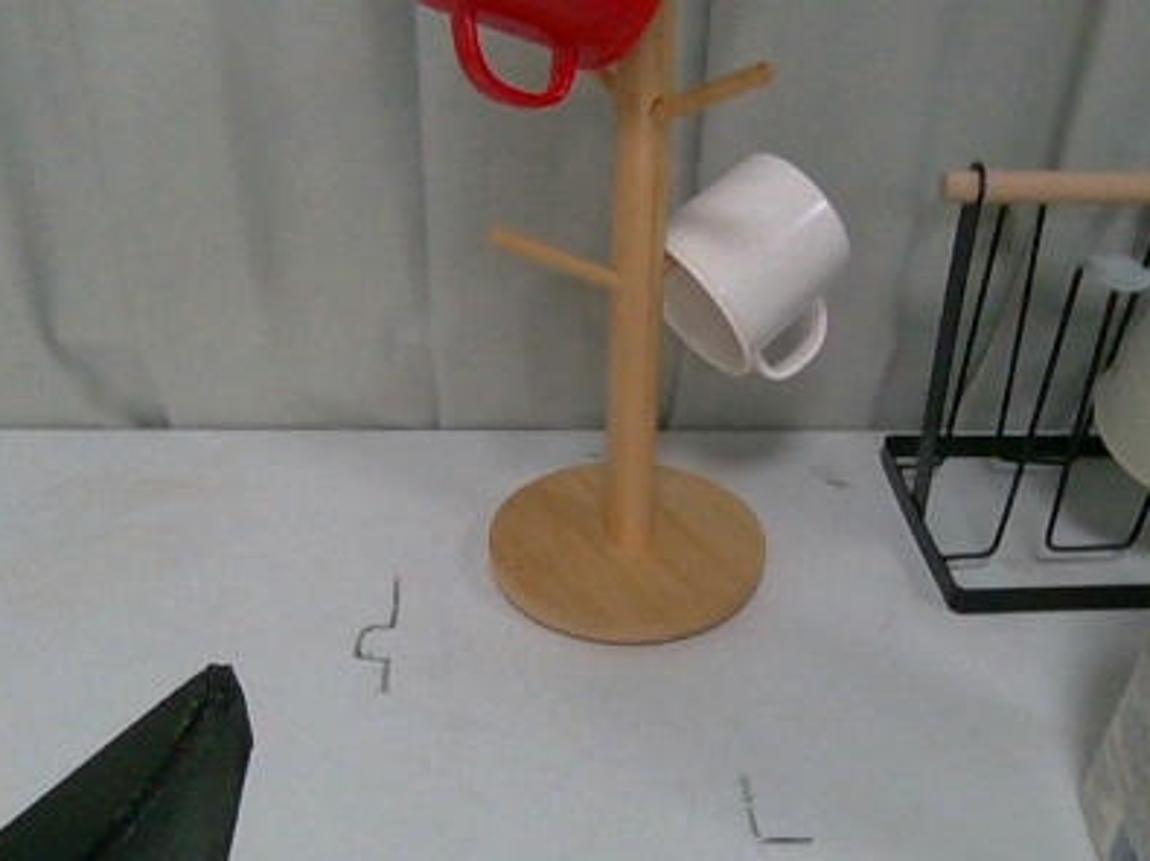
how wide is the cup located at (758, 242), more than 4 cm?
yes

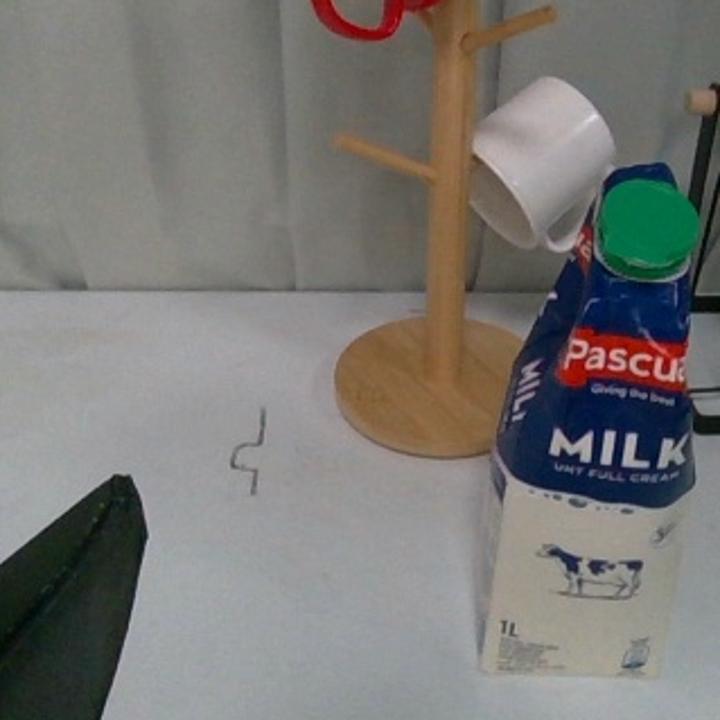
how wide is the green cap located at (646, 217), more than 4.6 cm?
no

